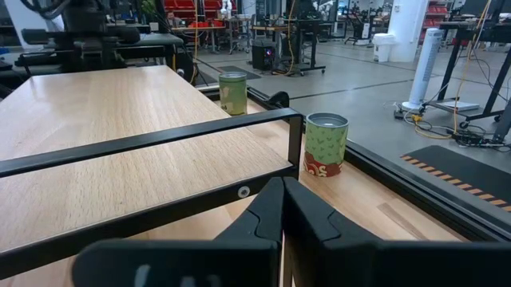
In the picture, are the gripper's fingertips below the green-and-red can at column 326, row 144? Yes.
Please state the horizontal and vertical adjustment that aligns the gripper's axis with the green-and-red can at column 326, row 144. It's 8.7cm to the right and 7.7cm down in the gripper's frame.
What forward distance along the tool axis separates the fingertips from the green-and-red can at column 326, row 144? About 26.3cm.
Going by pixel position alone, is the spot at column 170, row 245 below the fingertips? Yes.
